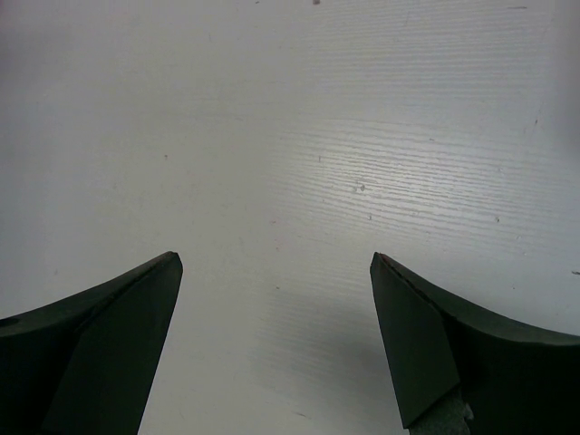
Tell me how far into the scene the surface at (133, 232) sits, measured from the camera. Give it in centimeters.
about 34.4 centimeters

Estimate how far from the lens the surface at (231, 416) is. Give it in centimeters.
about 29.2 centimeters

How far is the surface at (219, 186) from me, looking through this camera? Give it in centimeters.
about 30.8 centimeters

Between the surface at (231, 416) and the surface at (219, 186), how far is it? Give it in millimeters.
about 193 millimeters

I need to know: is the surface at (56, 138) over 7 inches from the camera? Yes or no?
yes

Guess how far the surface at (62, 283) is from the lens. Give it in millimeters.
about 380 millimeters

